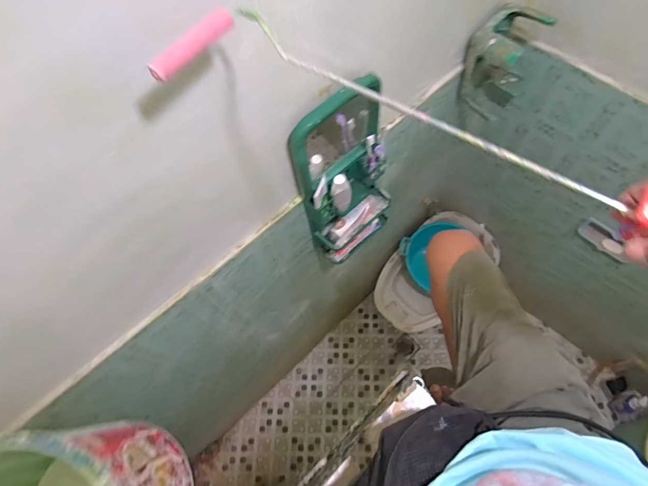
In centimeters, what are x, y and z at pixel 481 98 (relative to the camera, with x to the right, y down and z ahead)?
(61.6, -56.3, 144.4)

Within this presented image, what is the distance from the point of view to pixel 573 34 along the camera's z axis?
1100 mm

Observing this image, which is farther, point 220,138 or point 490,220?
point 490,220

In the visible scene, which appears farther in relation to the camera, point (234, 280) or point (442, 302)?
point (234, 280)

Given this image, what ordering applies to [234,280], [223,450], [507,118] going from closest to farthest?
[234,280]
[507,118]
[223,450]

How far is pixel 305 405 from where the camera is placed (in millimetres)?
2189

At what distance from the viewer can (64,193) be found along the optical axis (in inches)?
23.62

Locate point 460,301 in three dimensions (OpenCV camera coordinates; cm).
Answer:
(20.3, 8.7, 55.2)

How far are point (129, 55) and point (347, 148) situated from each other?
560 millimetres

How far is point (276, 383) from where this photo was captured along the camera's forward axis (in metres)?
2.215

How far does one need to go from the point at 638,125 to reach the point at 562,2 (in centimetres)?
43.7

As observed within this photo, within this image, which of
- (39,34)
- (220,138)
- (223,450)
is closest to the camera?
(39,34)

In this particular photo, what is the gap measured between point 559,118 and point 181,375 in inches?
58.43

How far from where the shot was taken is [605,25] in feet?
3.369

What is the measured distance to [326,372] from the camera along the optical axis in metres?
2.242

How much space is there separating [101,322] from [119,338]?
0.059 m

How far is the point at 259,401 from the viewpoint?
2.224m

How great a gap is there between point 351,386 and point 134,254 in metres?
1.740

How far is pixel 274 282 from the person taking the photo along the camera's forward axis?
3.985 feet

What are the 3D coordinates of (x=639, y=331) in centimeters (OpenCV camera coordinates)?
(149.1, 41.9, 170.1)

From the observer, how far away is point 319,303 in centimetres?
176.8

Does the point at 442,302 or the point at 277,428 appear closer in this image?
the point at 442,302

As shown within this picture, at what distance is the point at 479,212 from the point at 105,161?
1.875 m
